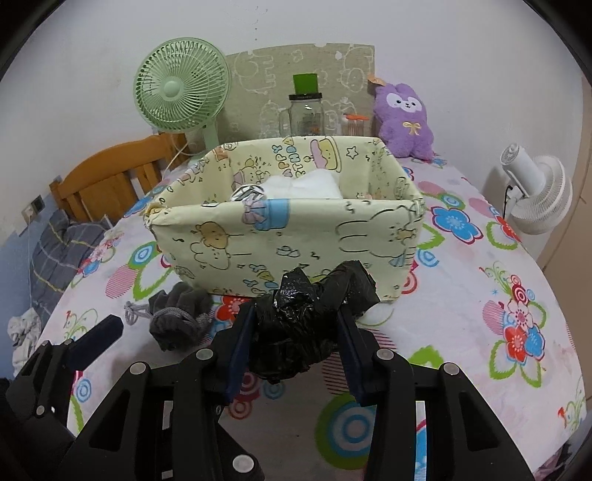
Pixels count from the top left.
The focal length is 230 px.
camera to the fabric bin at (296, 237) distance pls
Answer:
13.9cm.
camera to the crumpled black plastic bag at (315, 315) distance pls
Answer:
10.6cm.
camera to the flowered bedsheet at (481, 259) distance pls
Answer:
19.9cm.
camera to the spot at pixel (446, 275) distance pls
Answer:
19.1cm.
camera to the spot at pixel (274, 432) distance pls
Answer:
11.4cm.
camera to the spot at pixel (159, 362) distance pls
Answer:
15.3cm.
